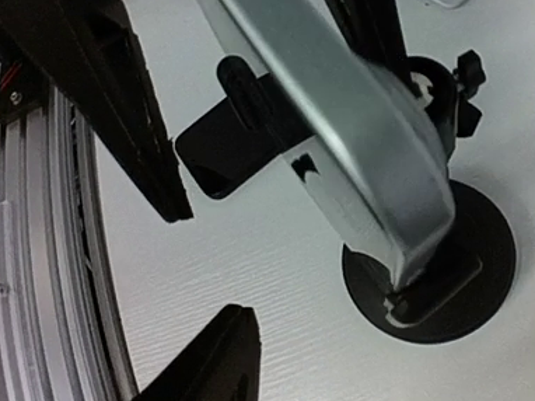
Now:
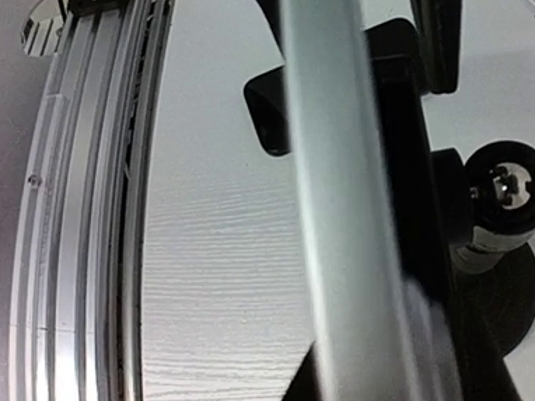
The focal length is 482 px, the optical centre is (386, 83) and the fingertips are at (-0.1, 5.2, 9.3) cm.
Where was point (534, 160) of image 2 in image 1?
[431, 69]
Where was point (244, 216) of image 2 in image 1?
[207, 263]
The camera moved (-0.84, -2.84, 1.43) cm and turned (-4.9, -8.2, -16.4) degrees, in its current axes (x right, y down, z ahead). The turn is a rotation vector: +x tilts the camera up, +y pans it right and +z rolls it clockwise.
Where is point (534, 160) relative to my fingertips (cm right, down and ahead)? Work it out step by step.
Match in image 1: (431, 69)
Lens distortion: small
Without the rotation = (431, 69) rotated by (4.9, 8.2, 16.4) degrees = (510, 51)
Disparity in y = 51 - 160 = -109 px
Pixels from centre = 51 - 83 = -32 px
Depth = (focal length * move down - pixels from centre * move ahead) / disparity = (482 * (-2.84) - (-32) * 1.43) / (-109) = (-1368.88 - (-45.76)) / (-109) = -1323.12 / (-109) = 12.1 cm
Right of the camera ≈ 3.9 cm
Down from the camera ≈ 2.0 cm
Offset = (right, down, depth) - fingertips = (3.9, 2.0, 12.1) - (-0.1, 5.2, 9.3) = (4.0, -3.2, 2.8) cm
Between the fingers? no
